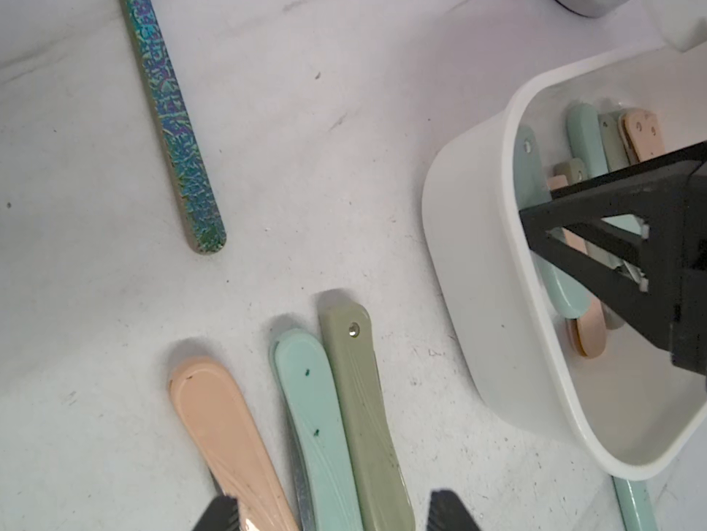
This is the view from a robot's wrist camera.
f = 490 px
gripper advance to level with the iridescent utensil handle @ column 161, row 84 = 124 millimetres
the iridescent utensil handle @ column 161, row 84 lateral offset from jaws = 57 millimetres left
